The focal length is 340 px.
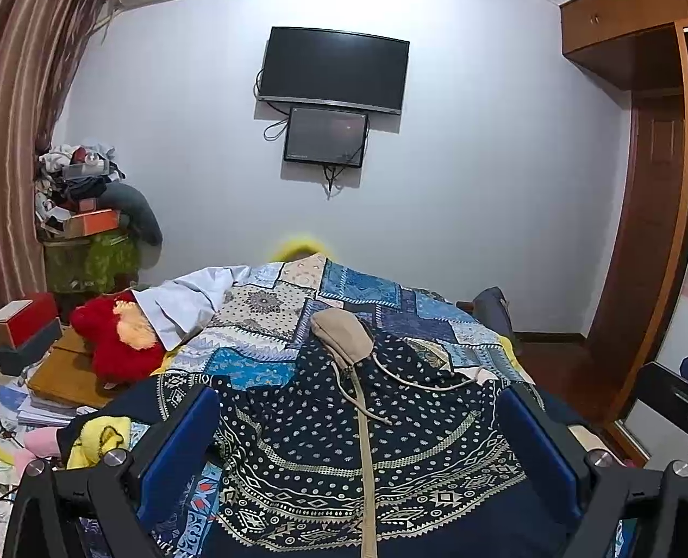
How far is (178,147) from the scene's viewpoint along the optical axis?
5.270ft

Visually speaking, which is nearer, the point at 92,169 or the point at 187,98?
the point at 92,169

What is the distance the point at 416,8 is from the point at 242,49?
1013mm

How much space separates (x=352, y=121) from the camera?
5.157 feet

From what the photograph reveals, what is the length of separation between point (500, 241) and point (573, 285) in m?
0.77

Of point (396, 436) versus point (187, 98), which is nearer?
point (396, 436)

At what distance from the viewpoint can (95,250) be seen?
1.28 metres

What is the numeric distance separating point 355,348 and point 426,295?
19.62 inches

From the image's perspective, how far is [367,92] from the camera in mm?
1534

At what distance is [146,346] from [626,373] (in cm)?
240.7

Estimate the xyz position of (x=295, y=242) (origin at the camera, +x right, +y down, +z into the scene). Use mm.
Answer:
(-266, -203, 1829)

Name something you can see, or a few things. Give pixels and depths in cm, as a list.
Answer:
- patchwork bedspread (358, 295): 104.5 cm
- navy patterned hooded dress (369, 464): 41.6 cm

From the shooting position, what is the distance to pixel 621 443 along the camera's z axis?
3.245ft

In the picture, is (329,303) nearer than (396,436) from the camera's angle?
No

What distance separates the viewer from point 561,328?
6.988 feet

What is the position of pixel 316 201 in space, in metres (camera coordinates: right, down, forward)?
(-0.152, -0.418, 1.769)

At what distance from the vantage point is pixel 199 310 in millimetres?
836

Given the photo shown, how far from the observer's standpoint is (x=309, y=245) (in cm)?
184.0
